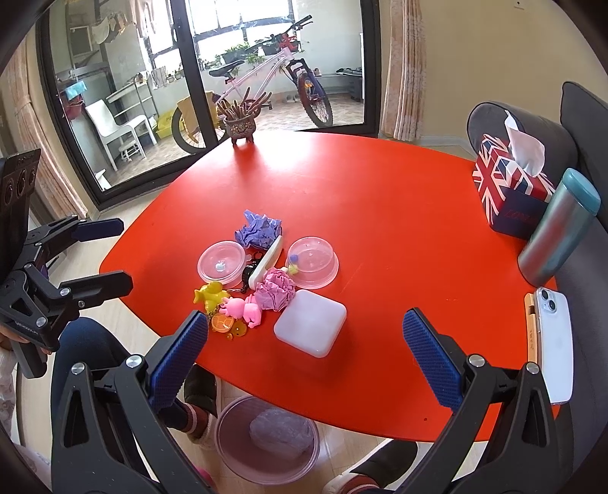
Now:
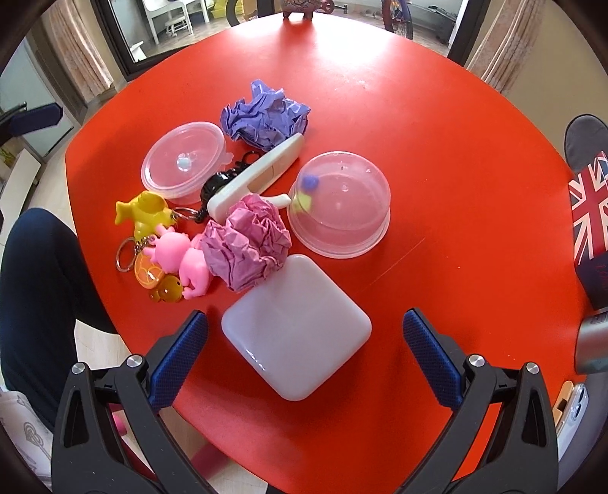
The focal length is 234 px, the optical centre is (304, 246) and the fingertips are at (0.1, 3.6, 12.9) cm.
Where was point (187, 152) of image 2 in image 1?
[220, 259]
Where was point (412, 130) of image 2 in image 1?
[343, 206]
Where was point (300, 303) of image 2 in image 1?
[308, 307]
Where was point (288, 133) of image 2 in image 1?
[274, 237]
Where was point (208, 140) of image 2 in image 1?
[232, 250]
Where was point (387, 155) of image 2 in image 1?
[330, 228]
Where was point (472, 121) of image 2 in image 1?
[381, 179]
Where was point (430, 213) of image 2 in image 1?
[362, 248]
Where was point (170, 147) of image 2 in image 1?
[210, 258]
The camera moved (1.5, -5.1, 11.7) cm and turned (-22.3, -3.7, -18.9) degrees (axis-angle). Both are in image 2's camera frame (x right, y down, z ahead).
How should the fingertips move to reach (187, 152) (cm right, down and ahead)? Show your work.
In image 1: (220, 259)
Lens distortion: too large to triangulate
Depth ~ 14.3 cm
Right of the camera ~ -8.3 cm
Down from the camera ~ -6.8 cm
Offset = (right, down, depth) - fingertips = (-8.3, -6.8, 14.3) - (0.1, 3.6, 12.9) = (-8.4, -10.4, 1.4) cm
If I closed now, would that point be between the fingertips? no
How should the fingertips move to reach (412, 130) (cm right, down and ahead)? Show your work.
In image 1: (343, 206)
Lens distortion: too large to triangulate
Depth ~ 16.2 cm
Right of the camera ~ 9.0 cm
Down from the camera ~ -9.7 cm
Offset = (right, down, depth) - fingertips = (9.0, -9.7, 16.2) - (0.1, 3.6, 12.9) = (8.9, -13.3, 3.3) cm
If I closed now, would that point be between the fingertips? no
